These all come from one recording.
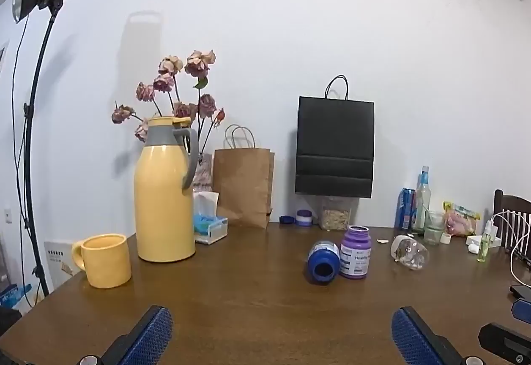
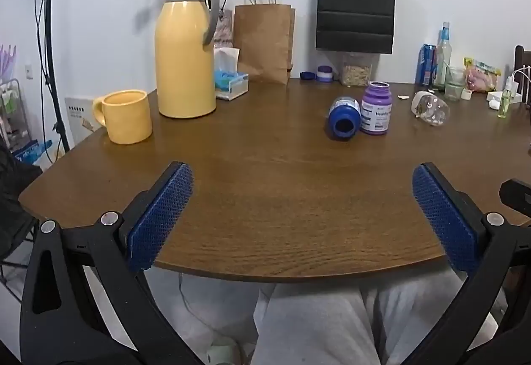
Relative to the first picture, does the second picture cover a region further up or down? down
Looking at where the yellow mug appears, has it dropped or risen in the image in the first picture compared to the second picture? dropped
